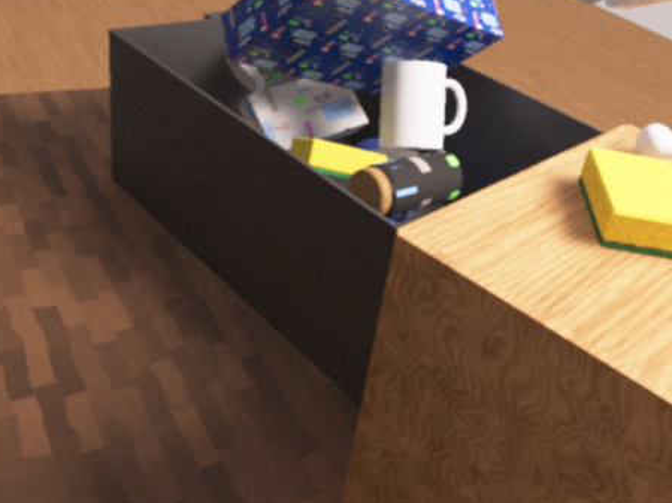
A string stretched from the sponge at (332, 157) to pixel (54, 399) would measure 382 mm.
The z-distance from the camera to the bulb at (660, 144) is 621 mm.
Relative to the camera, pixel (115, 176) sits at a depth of 1106 mm.
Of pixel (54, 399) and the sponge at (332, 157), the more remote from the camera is the sponge at (332, 157).
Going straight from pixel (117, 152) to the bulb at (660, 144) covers 732 mm.
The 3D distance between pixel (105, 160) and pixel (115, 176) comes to 70 mm.
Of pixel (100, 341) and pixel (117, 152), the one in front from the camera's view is pixel (100, 341).
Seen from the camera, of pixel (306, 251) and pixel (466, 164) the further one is pixel (466, 164).
